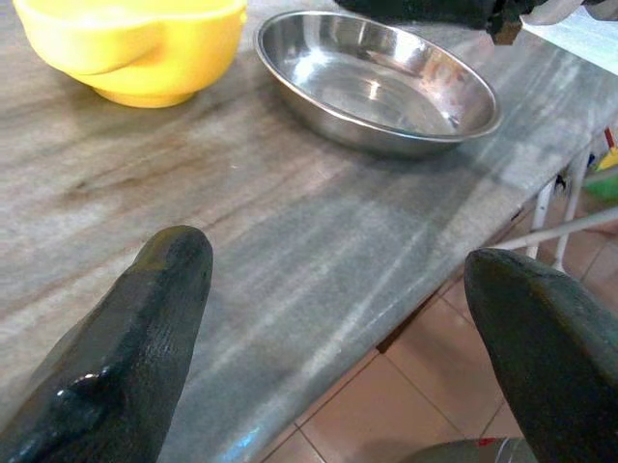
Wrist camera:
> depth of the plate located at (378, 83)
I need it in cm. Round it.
29
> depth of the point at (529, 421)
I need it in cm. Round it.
7
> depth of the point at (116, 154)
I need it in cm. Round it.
18
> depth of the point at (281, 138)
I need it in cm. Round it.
22
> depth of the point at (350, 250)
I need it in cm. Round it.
18
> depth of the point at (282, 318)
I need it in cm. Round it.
15
